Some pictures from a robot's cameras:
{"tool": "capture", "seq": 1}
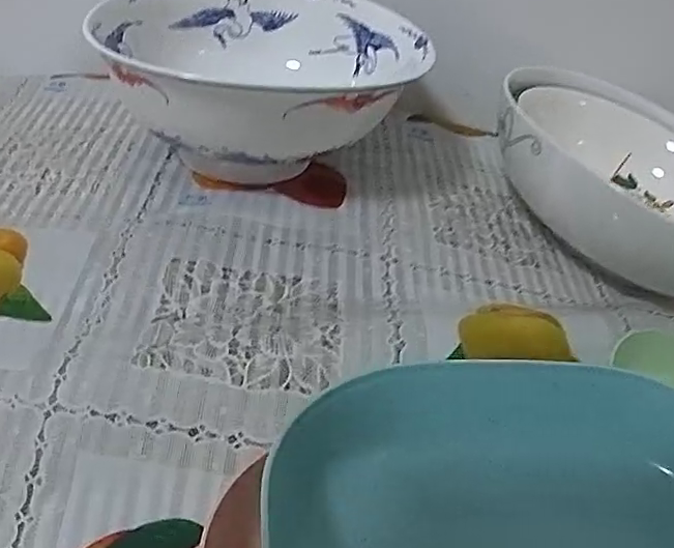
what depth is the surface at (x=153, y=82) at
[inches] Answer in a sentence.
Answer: I'd estimate 10.4 in.
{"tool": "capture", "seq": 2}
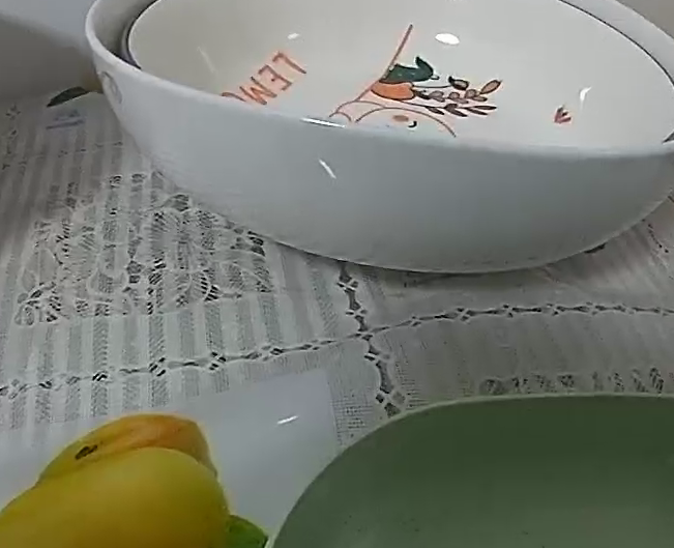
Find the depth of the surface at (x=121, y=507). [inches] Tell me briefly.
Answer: 4.9 in or so.
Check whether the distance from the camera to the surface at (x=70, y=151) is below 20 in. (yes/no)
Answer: Yes
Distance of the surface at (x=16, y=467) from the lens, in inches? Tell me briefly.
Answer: 5.3 in, roughly.
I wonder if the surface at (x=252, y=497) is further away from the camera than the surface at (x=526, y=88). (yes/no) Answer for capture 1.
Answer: No
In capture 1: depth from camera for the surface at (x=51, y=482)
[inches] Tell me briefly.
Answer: Approximately 7.5 in.
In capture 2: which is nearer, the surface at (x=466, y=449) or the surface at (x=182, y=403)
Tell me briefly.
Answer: The surface at (x=466, y=449).
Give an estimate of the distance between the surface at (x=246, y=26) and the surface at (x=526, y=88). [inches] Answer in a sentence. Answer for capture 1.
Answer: That's roughly 7.0 in.
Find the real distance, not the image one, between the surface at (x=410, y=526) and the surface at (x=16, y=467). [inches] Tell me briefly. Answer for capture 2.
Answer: approx 3.7 in
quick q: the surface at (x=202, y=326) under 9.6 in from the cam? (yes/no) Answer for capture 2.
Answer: Yes
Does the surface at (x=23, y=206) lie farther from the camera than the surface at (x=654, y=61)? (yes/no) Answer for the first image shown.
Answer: No
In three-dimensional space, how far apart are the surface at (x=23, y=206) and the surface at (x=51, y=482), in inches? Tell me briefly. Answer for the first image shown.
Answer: Roughly 6.5 in.
